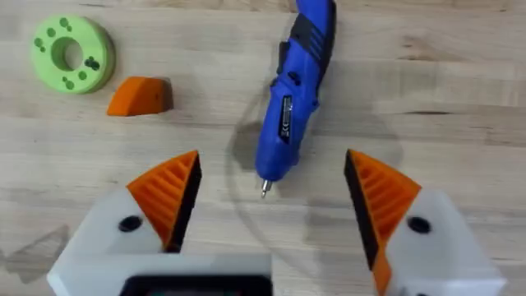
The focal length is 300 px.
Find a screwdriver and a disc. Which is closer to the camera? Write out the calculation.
Screwdriver: at (292, 98), depth ≈ 31.0 cm
Disc: at (73, 53), depth ≈ 35.7 cm
Compare the depths: 31.0 < 35.7
Closer: screwdriver
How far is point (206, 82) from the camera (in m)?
0.35
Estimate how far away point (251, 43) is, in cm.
34.5
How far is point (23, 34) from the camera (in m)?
0.36
